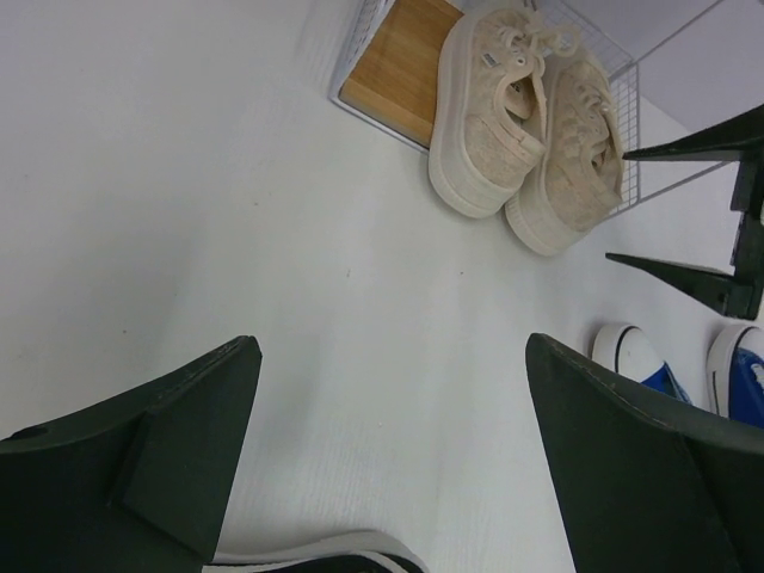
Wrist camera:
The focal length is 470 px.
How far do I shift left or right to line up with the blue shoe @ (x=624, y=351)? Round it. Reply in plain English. The side offset from the fingertips to the blue shoe @ (x=624, y=351) works out to 9 inches right.
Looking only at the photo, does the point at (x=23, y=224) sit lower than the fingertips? Nope.
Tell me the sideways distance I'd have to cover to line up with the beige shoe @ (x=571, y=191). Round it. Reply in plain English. The left/right gap between the gripper fingers and the beige shoe @ (x=571, y=191) measures 6 inches right.
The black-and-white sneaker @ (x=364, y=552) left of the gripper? yep
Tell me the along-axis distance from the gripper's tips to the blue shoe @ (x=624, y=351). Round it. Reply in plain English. Along the gripper's pointing direction, the blue shoe @ (x=624, y=351) lies ahead of the fingertips by 6 inches.
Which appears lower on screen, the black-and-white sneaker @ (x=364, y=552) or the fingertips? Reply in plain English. In the shot, the black-and-white sneaker @ (x=364, y=552) appears lower than the fingertips.
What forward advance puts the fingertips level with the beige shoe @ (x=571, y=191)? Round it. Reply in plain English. Along where the gripper points, the separation between its tips and the beige shoe @ (x=571, y=191) is 9 inches.
